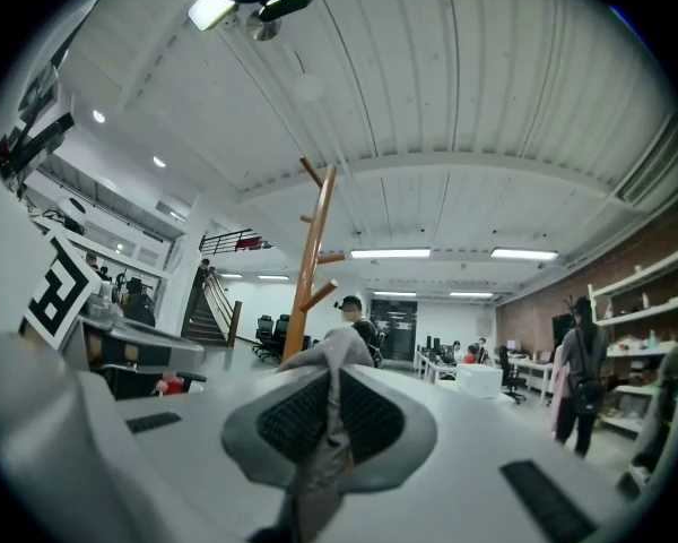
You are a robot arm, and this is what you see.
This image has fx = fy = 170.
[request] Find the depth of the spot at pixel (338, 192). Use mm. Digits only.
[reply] 2071
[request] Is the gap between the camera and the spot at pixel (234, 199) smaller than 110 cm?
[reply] no
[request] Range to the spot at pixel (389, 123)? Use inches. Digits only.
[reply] 46.6
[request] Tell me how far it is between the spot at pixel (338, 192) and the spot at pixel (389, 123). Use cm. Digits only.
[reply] 102.4
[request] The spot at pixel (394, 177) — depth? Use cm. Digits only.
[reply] 171.6
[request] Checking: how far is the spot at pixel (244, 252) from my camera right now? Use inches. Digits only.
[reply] 177.5
